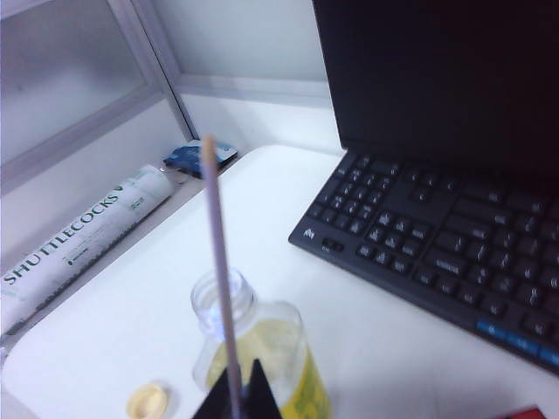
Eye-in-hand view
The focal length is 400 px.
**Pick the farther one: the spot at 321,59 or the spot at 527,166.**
The spot at 321,59

